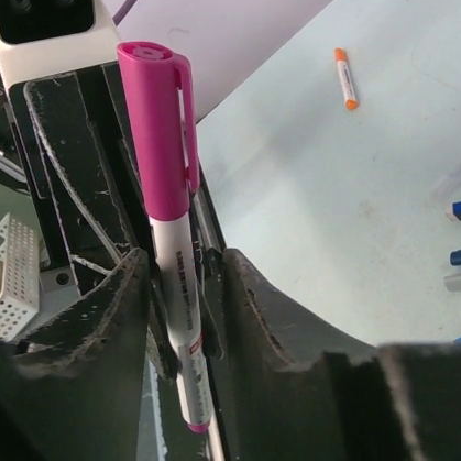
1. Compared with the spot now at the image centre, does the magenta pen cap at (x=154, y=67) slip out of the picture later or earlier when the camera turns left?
Later.
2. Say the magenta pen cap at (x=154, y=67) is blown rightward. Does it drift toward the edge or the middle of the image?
The middle.
